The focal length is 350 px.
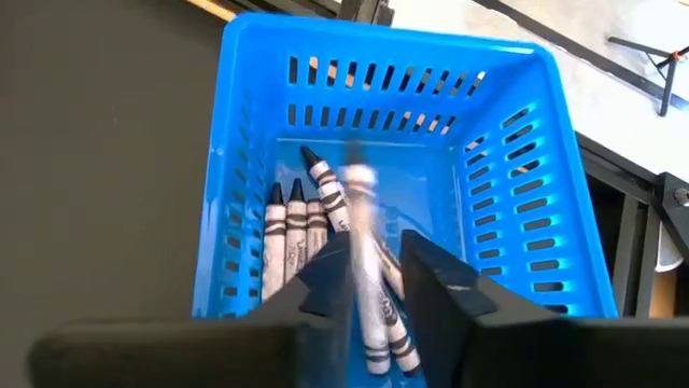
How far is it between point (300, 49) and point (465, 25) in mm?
1510

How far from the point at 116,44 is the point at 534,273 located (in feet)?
0.65

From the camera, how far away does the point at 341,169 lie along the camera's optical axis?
0.514 feet

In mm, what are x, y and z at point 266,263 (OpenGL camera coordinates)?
(-29, -27, -133)

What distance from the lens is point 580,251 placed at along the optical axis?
0.347 ft

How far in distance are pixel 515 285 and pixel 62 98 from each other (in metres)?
0.20

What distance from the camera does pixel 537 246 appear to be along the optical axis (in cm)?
12.2

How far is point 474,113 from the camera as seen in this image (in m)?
0.15

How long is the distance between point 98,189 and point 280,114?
0.08 m

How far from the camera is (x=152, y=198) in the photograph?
14.3cm

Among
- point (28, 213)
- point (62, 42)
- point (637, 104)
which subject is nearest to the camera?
point (28, 213)

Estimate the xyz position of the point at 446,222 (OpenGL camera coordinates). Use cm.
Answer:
(4.7, -1.4, -16.0)

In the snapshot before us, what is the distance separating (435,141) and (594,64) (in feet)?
5.67

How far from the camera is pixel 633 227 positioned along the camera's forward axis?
16.3cm

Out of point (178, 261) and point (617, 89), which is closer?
point (178, 261)

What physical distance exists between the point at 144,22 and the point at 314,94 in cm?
9.9

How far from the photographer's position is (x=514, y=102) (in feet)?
0.45

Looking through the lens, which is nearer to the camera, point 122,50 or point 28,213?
point 28,213

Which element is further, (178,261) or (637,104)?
(637,104)

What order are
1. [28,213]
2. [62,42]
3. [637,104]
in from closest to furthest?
1. [28,213]
2. [62,42]
3. [637,104]

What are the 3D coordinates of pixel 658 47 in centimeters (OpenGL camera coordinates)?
(142.2, 65.0, -157.2)

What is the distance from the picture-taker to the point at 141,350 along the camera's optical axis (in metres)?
0.04

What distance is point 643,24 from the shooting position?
5.258 feet
